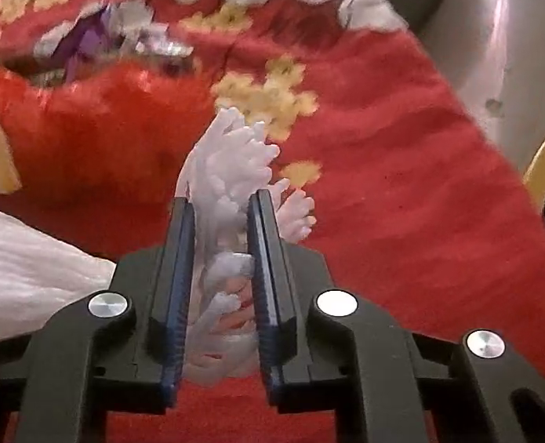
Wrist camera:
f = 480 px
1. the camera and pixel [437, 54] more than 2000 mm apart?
nope
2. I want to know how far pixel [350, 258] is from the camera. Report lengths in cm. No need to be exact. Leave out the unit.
18
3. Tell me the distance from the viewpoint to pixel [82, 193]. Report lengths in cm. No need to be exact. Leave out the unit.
20
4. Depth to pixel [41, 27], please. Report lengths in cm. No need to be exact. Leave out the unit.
32
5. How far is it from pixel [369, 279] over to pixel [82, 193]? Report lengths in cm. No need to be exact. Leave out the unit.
13
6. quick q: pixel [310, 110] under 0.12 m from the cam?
nope
